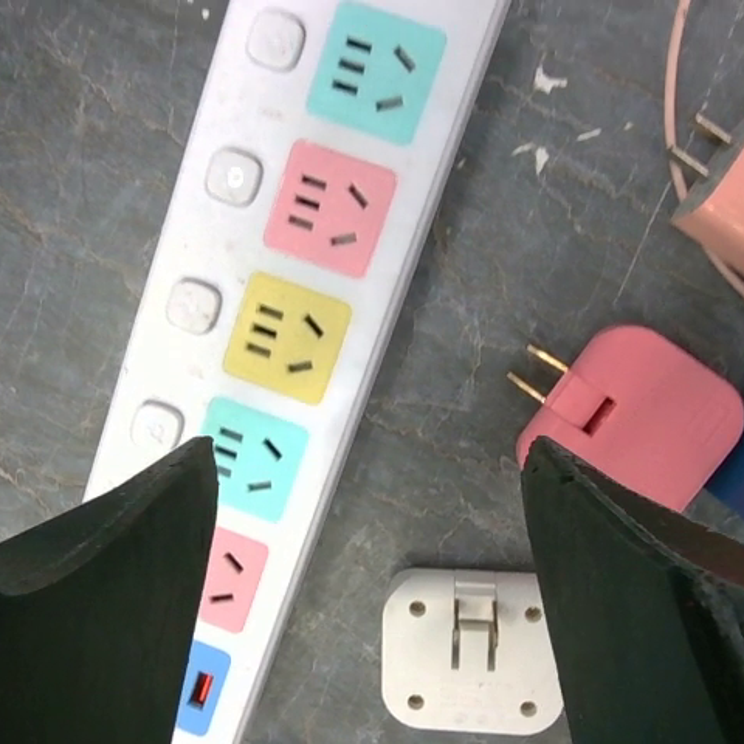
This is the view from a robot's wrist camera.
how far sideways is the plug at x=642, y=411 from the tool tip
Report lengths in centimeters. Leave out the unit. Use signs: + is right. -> +8.8
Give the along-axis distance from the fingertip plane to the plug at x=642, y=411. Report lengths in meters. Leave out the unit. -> 0.046
